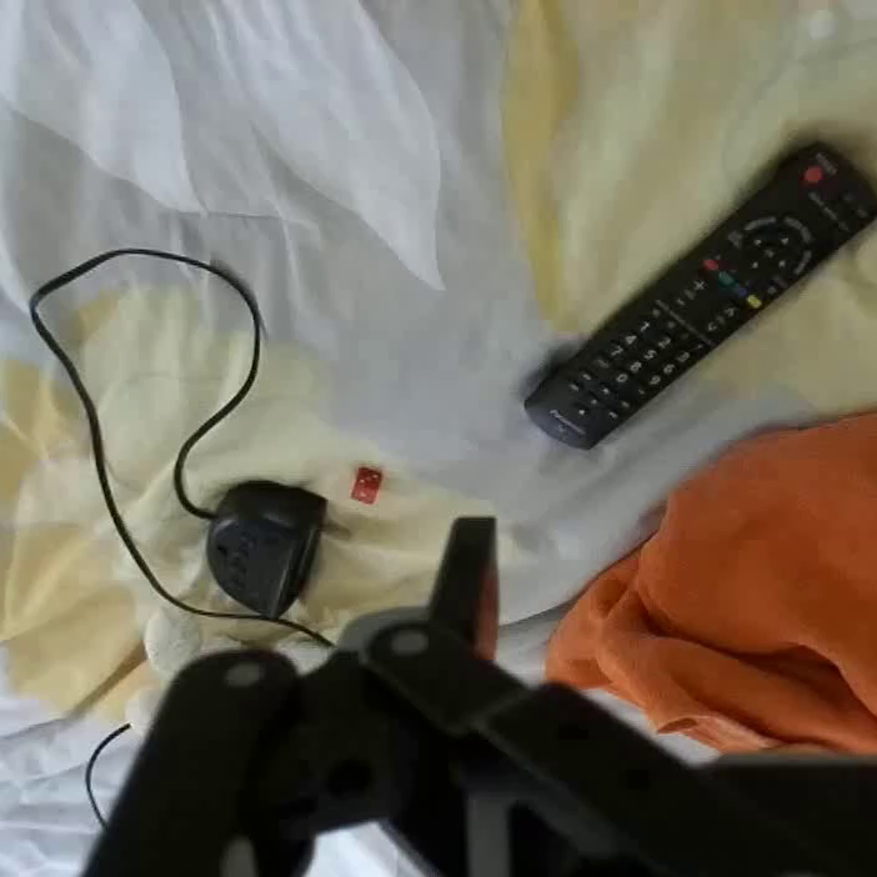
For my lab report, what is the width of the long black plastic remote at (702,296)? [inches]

1.9 inches.

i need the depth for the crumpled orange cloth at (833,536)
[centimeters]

44.8 centimeters.

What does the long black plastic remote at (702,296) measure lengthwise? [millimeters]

212 millimeters.

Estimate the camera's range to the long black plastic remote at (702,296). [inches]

18.1 inches.

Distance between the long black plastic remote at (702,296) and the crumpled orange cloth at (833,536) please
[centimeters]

13.5 centimeters.

